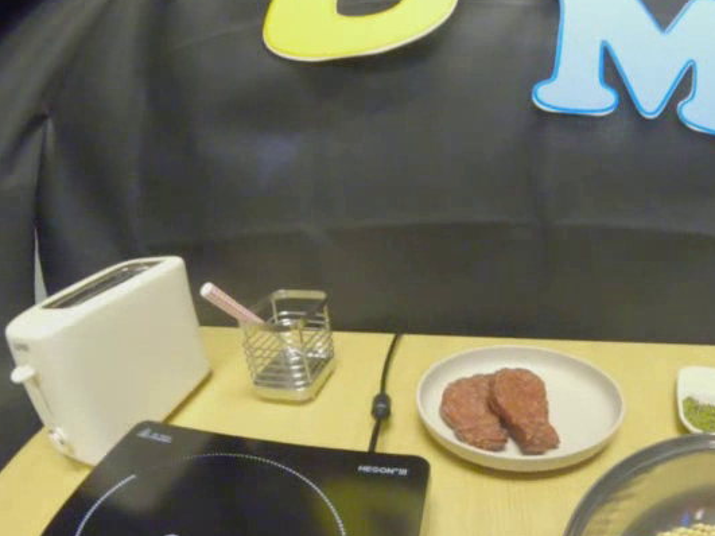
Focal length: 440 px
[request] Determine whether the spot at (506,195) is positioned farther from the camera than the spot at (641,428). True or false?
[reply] True.
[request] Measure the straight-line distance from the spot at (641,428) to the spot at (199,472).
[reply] 41.4 cm.
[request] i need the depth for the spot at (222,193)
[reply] 68.6 cm.
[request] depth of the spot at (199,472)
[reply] 28.5 cm.
